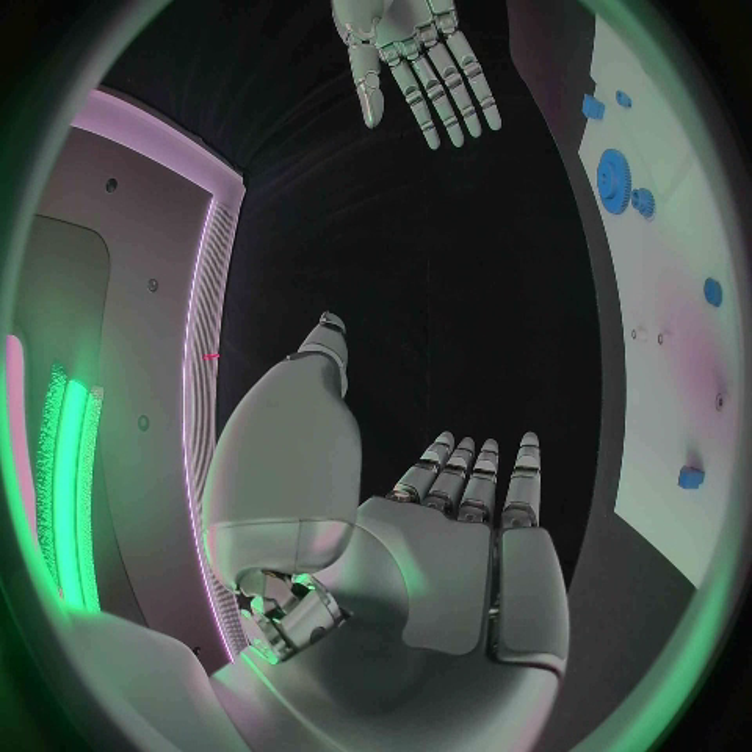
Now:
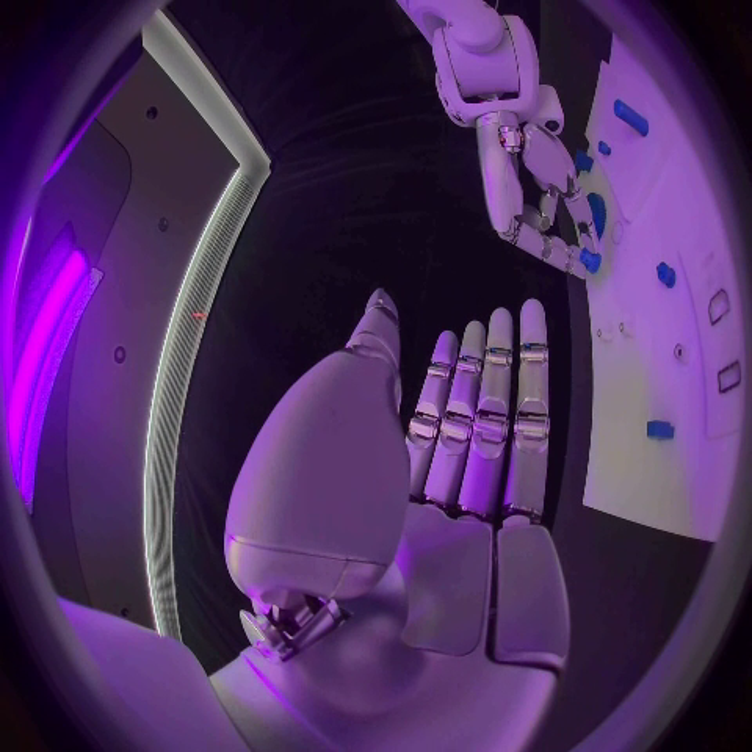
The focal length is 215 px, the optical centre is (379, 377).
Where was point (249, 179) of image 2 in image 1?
[226, 204]
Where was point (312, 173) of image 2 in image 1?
[287, 176]
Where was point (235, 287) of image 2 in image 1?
[238, 318]
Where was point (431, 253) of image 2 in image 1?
[428, 227]
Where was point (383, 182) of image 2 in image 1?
[361, 163]
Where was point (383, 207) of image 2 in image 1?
[367, 190]
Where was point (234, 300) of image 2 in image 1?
[239, 331]
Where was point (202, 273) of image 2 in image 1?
[203, 315]
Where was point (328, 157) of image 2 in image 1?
[299, 154]
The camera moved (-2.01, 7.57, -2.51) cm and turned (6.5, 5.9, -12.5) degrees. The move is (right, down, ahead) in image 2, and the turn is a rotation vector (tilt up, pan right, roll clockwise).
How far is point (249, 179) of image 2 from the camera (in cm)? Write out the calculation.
Match in image 1: (226, 204)
Lens distortion: too large to triangulate
Estimated depth ≈ 102.8 cm
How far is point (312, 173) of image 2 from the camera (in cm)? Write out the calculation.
Match in image 1: (287, 176)
Lens distortion: too large to triangulate
Estimated depth ≈ 103.6 cm
